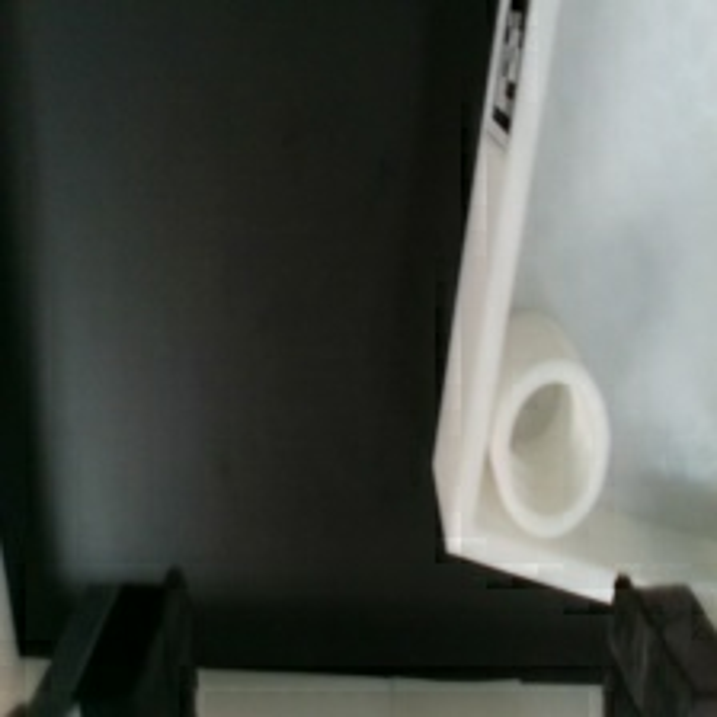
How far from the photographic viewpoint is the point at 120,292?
173 mm

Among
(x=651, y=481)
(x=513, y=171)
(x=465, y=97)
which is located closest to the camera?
(x=513, y=171)

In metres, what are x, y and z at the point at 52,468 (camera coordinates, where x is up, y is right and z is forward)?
(-0.024, -0.115, 0.187)

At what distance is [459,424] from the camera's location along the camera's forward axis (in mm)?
155

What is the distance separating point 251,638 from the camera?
0.20 meters

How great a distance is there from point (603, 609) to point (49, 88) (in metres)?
0.22

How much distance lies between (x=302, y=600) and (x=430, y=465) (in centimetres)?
5.8

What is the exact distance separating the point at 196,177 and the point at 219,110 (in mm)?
15

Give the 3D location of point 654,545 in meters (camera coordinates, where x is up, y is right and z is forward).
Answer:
(-0.039, 0.105, 0.184)

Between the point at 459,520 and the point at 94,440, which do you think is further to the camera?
the point at 94,440

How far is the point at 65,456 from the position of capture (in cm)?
18.6

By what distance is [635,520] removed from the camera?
0.611 feet

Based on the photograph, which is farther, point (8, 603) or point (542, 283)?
point (8, 603)

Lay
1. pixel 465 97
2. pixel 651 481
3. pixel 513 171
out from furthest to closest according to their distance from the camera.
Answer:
1. pixel 651 481
2. pixel 465 97
3. pixel 513 171

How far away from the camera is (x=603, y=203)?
0.534 feet

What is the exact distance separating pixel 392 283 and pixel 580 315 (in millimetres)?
64

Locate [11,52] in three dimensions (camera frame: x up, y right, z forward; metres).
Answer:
(0.053, -0.110, 0.158)

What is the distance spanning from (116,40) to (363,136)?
78 mm

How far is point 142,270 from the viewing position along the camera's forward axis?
17.2 centimetres

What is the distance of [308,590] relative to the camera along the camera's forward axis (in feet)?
0.64

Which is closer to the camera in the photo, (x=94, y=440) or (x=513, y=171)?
(x=513, y=171)

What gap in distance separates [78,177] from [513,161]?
0.14 m

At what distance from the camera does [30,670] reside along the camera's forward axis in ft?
0.67
